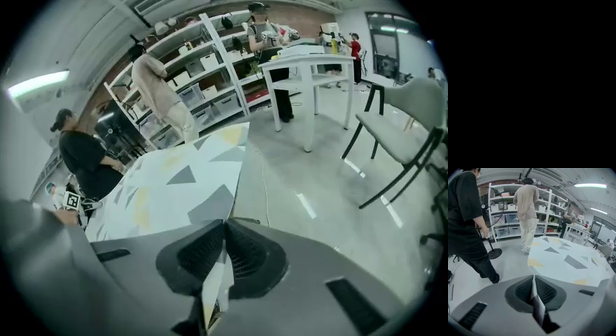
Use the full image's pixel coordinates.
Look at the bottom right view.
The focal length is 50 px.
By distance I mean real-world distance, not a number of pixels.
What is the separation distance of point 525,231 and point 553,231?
192.4 centimetres

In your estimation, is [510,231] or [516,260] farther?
[510,231]

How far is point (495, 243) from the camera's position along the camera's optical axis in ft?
5.043

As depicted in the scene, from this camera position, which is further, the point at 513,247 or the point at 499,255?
the point at 513,247

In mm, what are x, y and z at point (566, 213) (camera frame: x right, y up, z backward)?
(1015, 1172, -1062)

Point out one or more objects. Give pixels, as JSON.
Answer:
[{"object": "shelves", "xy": [503, 211]}, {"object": "cloth", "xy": [565, 261]}]

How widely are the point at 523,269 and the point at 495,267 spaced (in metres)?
0.597

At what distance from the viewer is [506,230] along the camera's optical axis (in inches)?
58.75

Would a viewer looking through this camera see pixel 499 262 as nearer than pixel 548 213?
Yes

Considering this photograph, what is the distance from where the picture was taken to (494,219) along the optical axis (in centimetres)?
108.3

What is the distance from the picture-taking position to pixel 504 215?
113.6 cm

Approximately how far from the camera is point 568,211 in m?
1.033

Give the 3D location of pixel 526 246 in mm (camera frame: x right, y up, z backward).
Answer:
(-117, 132, -1125)

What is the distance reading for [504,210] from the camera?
1.087 meters

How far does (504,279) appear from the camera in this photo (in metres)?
0.744

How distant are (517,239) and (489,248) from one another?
1003 mm

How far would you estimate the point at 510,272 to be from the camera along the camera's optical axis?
85.5 centimetres

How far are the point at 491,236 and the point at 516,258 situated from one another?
129.5 cm
